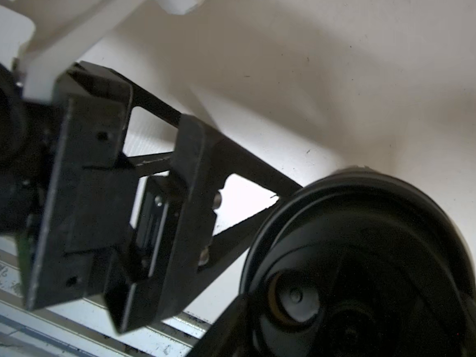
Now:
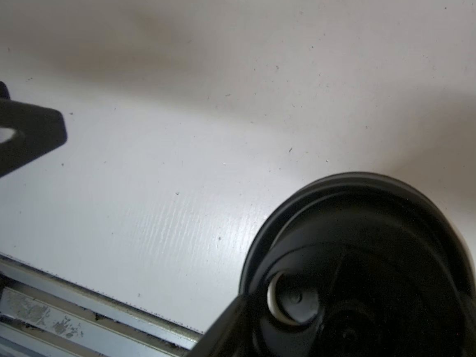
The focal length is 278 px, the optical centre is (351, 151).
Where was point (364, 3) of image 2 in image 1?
[414, 13]
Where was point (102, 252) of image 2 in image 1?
hidden
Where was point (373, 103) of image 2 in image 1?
[401, 123]
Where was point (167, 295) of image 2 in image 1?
hidden
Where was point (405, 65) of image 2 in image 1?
[441, 92]
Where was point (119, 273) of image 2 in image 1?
hidden
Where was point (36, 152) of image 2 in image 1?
moved
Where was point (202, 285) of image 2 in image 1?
hidden
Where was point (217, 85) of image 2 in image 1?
[235, 63]
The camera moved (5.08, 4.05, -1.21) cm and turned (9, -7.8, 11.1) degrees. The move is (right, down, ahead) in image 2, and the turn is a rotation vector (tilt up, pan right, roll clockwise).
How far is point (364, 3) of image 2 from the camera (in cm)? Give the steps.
In image 1: (414, 13)
Lens distortion: small, but non-square pixels can throw off triangulation
Estimated depth: about 23.2 cm
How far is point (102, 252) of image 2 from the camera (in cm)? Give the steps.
In image 1: hidden, so can't triangulate
Estimated depth: about 24.6 cm
